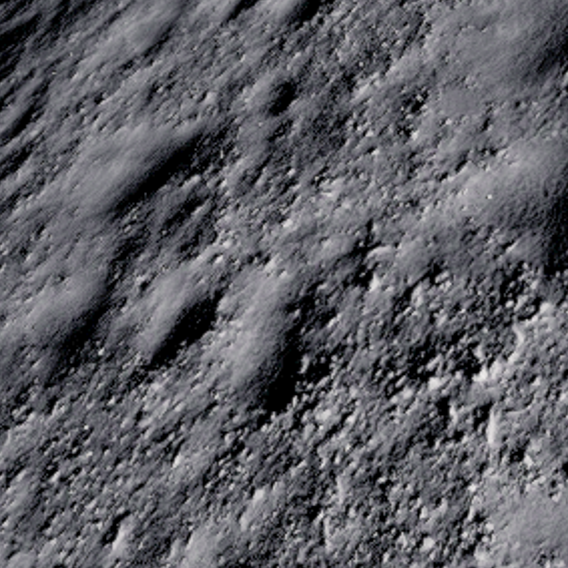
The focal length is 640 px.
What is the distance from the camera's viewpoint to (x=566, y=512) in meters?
3.17

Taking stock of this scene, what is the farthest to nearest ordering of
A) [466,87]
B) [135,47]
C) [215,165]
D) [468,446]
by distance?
1. [135,47]
2. [215,165]
3. [466,87]
4. [468,446]

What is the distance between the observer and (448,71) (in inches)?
199

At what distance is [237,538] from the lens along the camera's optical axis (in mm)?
4110

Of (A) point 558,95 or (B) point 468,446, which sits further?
(A) point 558,95

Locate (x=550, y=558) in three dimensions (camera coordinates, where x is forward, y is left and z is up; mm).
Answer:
(3122, -1311, -1323)

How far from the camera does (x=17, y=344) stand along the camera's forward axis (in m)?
6.23

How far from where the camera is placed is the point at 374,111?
527 cm

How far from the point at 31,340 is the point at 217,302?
1.98 m

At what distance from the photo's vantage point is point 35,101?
341 inches

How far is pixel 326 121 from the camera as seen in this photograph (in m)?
5.53

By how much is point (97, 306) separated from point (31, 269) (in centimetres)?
121

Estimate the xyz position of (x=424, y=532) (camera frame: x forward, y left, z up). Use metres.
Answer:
(3.51, -0.77, -1.31)

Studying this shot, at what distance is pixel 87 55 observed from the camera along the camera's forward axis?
860 cm

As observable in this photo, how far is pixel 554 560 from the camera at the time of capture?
3.11 metres

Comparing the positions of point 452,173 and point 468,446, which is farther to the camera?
point 452,173

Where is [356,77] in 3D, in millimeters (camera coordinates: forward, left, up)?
(5608, -666, 1882)

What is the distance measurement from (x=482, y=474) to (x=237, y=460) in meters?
1.62

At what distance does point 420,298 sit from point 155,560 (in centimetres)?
231

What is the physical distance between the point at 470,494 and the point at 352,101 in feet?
11.2

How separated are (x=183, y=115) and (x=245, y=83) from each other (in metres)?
0.75

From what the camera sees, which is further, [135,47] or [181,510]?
[135,47]

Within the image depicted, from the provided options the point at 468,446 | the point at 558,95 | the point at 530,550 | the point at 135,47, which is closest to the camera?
the point at 530,550
